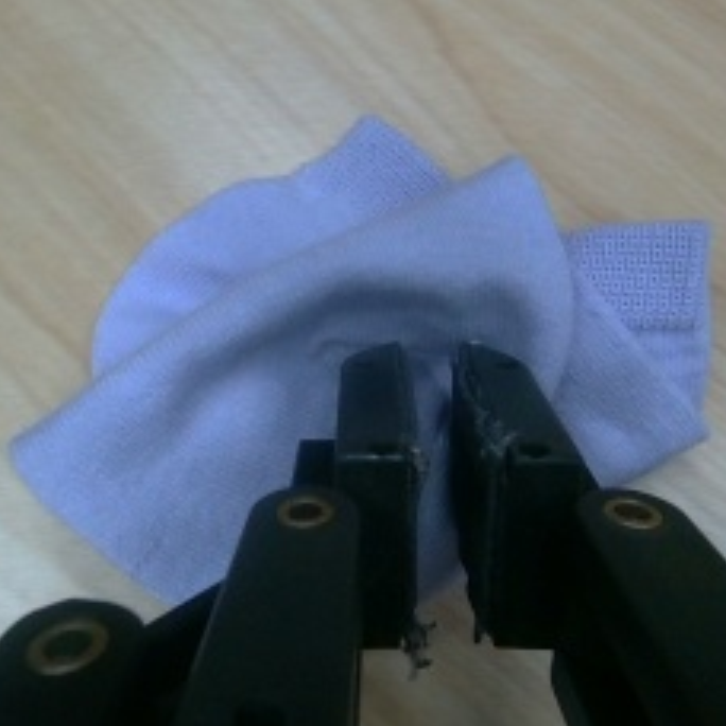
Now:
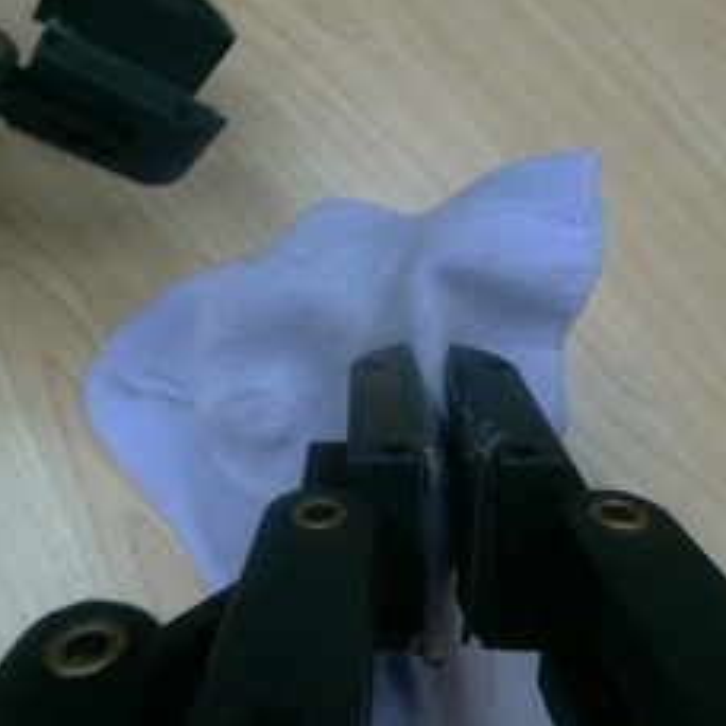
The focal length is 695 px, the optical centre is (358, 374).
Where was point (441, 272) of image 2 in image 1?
moved
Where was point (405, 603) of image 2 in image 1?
on the gripper
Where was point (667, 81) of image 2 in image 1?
out of view
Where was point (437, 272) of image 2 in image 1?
moved
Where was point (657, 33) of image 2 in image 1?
out of view
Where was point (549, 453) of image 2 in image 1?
on the gripper
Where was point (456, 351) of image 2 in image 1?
moved
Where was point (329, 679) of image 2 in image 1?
on the gripper
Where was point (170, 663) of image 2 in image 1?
on the gripper
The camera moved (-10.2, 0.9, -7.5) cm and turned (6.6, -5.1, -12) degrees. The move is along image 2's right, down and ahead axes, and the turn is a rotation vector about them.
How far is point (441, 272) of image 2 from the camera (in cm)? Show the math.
Same point in image 1: it moved, so can't triangulate
Estimated depth ~ 9.5 cm
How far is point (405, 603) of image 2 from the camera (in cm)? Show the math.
Same point in image 1: it moves with the camera, so can't triangulate
Estimated depth ~ 7.8 cm
